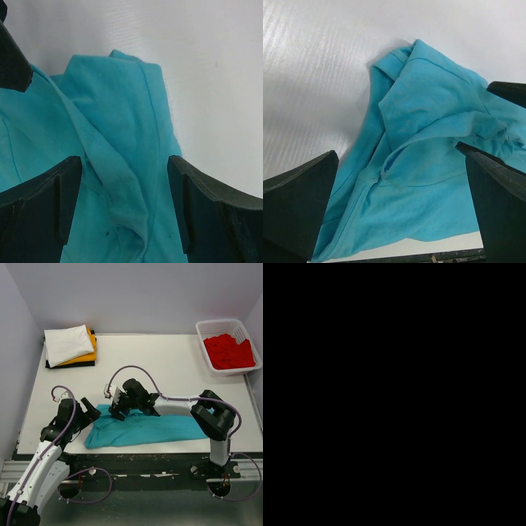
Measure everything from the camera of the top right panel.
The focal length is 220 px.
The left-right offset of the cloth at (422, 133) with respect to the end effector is 1.5 centimetres to the right.
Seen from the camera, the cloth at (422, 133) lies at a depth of 19.8 centimetres.
